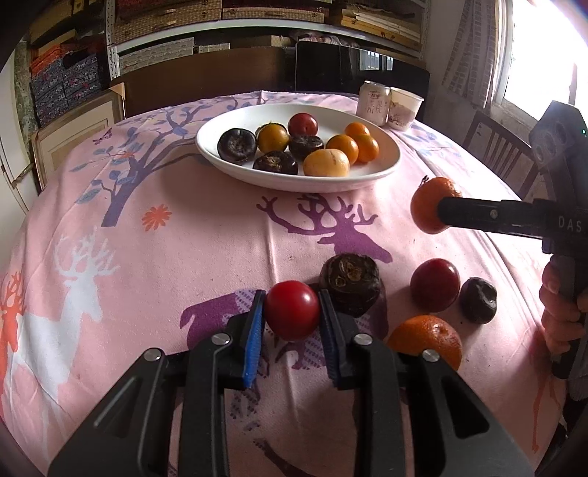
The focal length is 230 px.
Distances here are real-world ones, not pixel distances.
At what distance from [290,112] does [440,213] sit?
309 millimetres

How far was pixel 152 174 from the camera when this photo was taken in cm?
23.5

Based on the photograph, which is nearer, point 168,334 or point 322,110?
point 168,334

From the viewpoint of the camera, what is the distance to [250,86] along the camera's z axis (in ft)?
3.02

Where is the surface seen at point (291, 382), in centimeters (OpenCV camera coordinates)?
(0.0, 7.9, 10.9)

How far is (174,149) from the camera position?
27.5 centimetres

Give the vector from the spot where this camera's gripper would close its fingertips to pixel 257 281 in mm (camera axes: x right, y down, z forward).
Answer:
(-22, -7, 22)

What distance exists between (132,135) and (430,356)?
511 mm

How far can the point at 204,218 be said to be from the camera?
18.8 centimetres

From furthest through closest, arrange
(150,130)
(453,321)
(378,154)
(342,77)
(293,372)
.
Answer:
1. (342,77)
2. (150,130)
3. (378,154)
4. (453,321)
5. (293,372)

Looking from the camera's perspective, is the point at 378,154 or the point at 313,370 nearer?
the point at 313,370

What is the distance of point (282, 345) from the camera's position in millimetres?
124

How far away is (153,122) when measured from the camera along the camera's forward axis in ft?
1.19

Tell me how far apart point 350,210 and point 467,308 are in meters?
0.14

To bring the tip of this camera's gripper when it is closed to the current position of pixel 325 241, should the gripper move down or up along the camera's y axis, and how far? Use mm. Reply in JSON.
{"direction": "up", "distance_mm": 34}

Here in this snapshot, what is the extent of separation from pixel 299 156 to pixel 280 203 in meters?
0.07

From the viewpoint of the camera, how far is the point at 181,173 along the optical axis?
23.4cm

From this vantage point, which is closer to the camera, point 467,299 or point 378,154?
point 467,299

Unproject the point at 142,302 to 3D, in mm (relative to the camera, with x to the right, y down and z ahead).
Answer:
(-106, 43, 132)

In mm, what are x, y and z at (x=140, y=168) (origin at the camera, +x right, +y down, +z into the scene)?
(-203, -99, 245)

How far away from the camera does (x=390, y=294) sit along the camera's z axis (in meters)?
0.15

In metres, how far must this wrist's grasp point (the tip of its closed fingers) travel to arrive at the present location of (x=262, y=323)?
0.03

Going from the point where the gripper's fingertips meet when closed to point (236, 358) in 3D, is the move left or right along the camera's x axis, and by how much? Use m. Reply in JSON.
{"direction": "left", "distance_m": 0.020}

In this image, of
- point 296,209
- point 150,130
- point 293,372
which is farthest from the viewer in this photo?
point 150,130

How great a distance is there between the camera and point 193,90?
839 mm

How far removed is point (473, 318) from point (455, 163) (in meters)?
0.31

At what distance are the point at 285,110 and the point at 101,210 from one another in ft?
1.03
